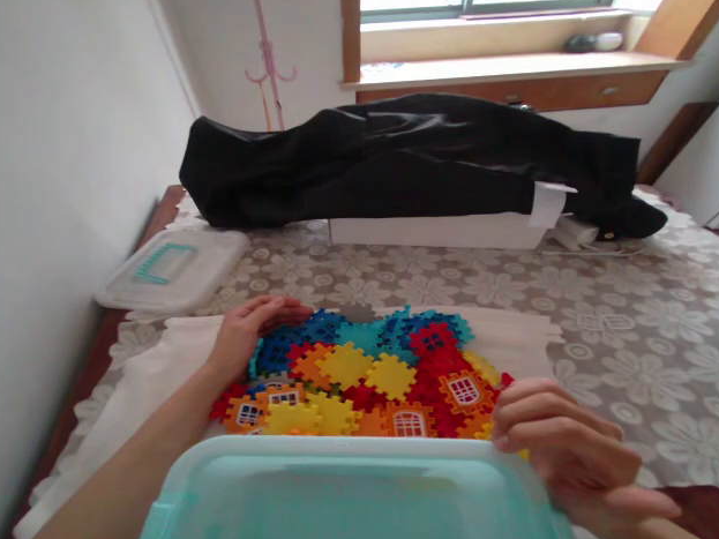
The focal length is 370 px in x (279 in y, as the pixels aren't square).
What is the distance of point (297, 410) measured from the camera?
0.334 m

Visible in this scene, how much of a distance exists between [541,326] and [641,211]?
0.320 metres

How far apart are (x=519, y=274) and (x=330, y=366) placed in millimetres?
371

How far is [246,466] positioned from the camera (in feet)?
0.838

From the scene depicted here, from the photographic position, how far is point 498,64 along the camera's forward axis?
1.938 meters

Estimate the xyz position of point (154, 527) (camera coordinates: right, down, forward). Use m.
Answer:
(-0.125, 0.208, 0.196)

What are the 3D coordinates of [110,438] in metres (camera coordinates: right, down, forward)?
(-0.251, 0.226, 0.334)

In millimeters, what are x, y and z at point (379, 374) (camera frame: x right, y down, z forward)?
(20, 142, 362)

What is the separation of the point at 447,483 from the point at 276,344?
246mm

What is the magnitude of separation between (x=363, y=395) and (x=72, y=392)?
0.361 meters

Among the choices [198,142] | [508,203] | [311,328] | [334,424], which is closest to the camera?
[334,424]

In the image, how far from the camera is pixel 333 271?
0.587 m

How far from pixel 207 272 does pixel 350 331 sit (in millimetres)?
305

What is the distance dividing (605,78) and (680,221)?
161.4 cm

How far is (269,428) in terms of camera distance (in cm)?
32.5

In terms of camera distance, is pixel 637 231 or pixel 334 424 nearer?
pixel 334 424

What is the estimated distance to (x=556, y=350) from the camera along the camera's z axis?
0.457 meters

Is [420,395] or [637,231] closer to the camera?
[420,395]

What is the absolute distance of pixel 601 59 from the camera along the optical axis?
1.902 m

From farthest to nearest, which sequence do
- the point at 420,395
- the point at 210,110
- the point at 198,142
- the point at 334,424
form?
1. the point at 210,110
2. the point at 198,142
3. the point at 420,395
4. the point at 334,424

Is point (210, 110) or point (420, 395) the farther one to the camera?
point (210, 110)

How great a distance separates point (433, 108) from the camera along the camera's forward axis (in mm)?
587

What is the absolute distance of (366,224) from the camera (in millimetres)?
669
